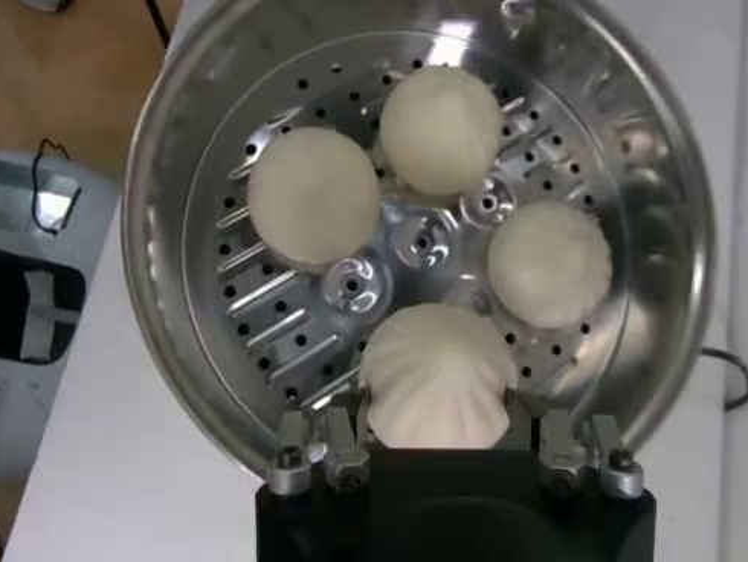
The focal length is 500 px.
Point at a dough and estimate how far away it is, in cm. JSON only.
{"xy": [312, 191], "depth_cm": 26.9}
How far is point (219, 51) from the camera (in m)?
0.25
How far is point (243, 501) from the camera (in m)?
0.40
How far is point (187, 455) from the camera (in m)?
0.40
